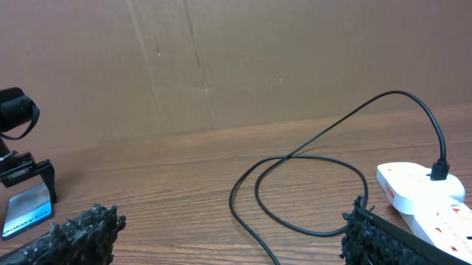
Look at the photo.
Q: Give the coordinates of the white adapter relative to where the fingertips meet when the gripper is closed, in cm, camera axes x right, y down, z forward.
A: (21.2, 4.0, 16.5)
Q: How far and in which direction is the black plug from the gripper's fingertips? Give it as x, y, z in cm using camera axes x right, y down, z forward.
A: (22.8, 0.8, 16.8)
